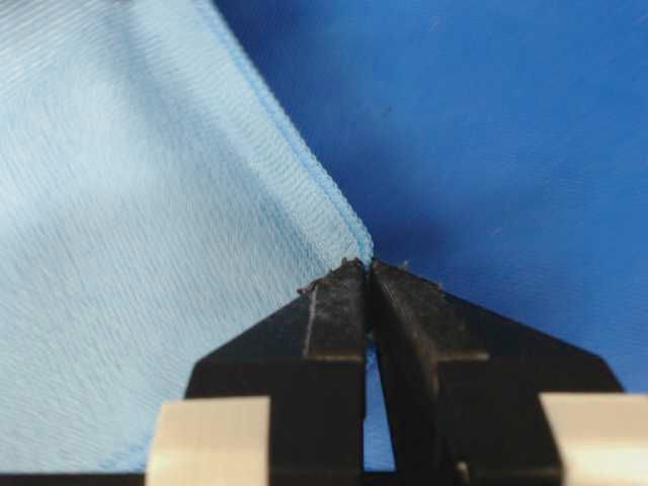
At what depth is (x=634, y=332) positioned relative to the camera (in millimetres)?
183

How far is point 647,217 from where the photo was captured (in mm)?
187

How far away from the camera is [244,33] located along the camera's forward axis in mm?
196

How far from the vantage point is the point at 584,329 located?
18.4 centimetres

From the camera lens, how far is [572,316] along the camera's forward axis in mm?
183

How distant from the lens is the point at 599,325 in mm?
183
